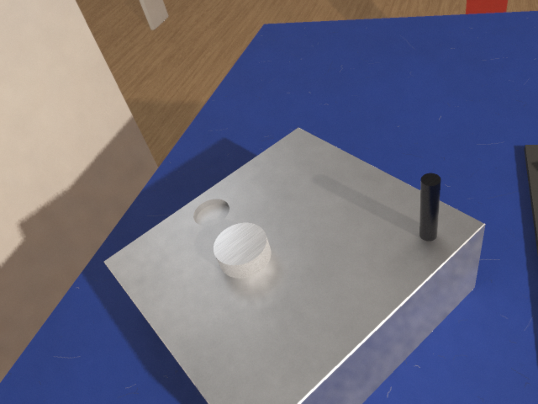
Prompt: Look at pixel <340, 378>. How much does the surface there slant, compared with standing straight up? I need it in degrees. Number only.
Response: 0

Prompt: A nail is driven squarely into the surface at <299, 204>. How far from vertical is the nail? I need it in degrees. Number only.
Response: 0

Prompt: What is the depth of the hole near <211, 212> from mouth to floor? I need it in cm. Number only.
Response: 0.5

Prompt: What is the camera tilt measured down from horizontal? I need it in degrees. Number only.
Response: 43

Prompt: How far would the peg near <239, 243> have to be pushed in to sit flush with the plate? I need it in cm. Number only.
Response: 1.2

